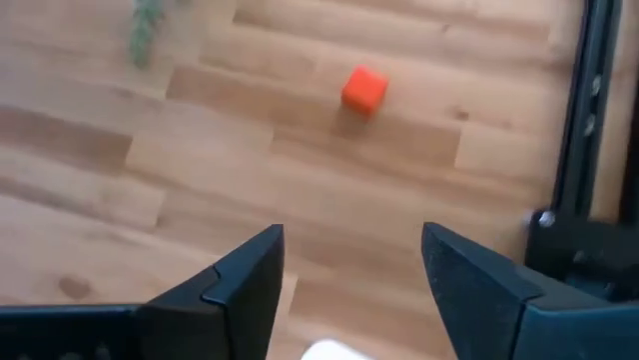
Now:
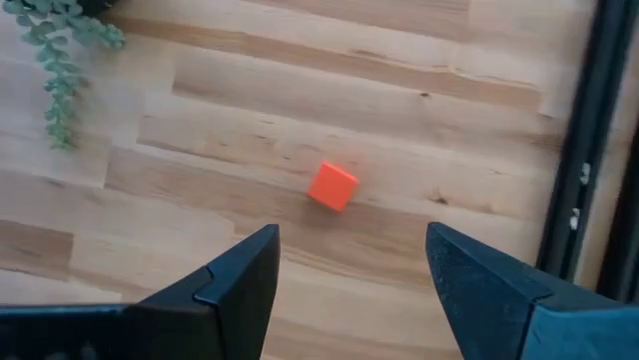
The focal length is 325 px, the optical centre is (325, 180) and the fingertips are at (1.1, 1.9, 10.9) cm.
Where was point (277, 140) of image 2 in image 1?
[318, 61]
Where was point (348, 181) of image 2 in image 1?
[379, 82]
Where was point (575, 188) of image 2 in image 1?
[587, 99]
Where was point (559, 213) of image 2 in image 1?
[574, 123]
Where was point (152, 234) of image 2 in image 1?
[200, 139]
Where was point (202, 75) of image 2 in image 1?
[259, 8]
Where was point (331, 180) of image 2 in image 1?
[363, 80]
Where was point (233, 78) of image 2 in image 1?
[284, 11]
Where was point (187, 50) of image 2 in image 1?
out of view
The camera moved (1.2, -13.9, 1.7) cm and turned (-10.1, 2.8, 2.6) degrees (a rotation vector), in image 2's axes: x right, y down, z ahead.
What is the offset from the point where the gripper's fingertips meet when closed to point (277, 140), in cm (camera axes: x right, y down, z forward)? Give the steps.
Same point in image 1: (318, 61)
Lens distortion: small
Corrected for the turn = (318, 61) rotated by (10.1, -2.8, -2.6) degrees = (293, -9)
Parallax in y = -9 - 140 = -149 px
Pixels from centre = -9 - 180 = -189 px
Depth = (focal length * move down - pixels from centre * move ahead) / parallax = (325 * (-13.9) - (-189) * 1.7) / (-149) = (-4517.5 - (-321.3)) / (-149) = -4196.2 / (-149) = 28.2 cm
Right of the camera = (x - centre x) * depth / focal length = (277 - 325) * 28.2 / 325 = -4.2 cm
Down from the camera = (y - centre y) * depth / focal length = (140 - 180) * 28.2 / 325 = -3.5 cm
Offset = (right, down, depth) - fingertips = (-4.2, -3.5, 28.2) - (1.1, 1.9, 10.9) = (-5.3, -5.4, 17.3) cm
Is that point where the fingertips would close? no
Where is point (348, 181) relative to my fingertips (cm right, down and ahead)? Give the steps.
Same point in image 1: (379, 82)
Lens distortion: small
Corrected for the turn = (379, 82) rotated by (10.1, -2.8, -2.6) degrees = (360, 14)
Parallax in y = 14 - 181 = -167 px
Pixels from centre = 14 - 180 = -166 px
Depth = (focal length * move down - pixels from centre * move ahead) / parallax = (325 * (-13.9) - (-166) * 1.7) / (-167) = (-4517.5 - (-282.2)) / (-167) = -4235.3 / (-167) = 25.4 cm
Right of the camera = (x - centre x) * depth / focal length = (348 - 325) * 25.4 / 325 = 1.8 cm
Down from the camera = (y - centre y) * depth / focal length = (181 - 180) * 25.4 / 325 = 0.1 cm
Offset = (right, down, depth) - fingertips = (1.8, 0.1, 25.4) - (1.1, 1.9, 10.9) = (0.7, -1.8, 14.5) cm
Is that point where the fingertips would close? no
